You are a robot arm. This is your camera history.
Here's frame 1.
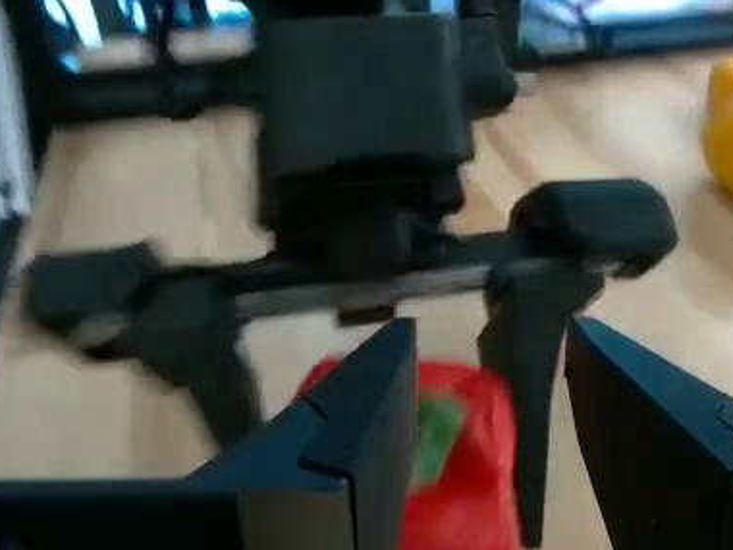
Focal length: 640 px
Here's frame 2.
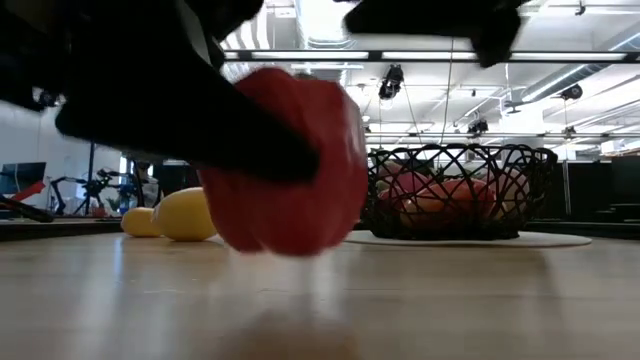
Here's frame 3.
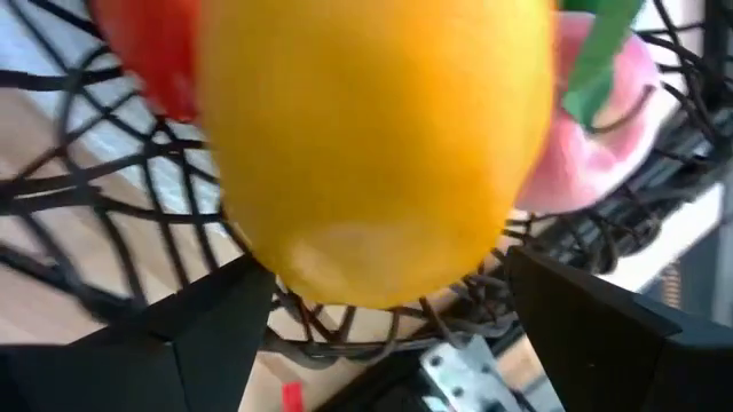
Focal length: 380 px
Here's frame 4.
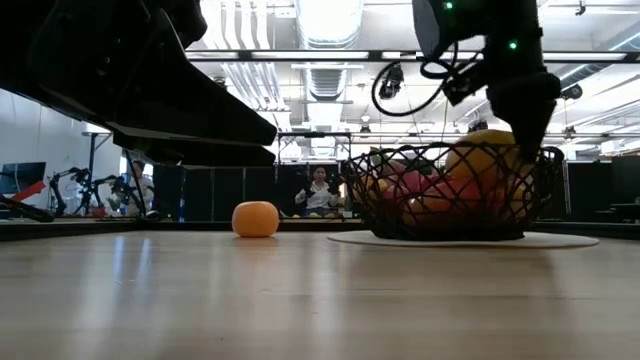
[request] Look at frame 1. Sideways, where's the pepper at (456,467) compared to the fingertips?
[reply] 0.01m left.
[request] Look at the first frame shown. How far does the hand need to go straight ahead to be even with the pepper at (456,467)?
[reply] About 0.02m.
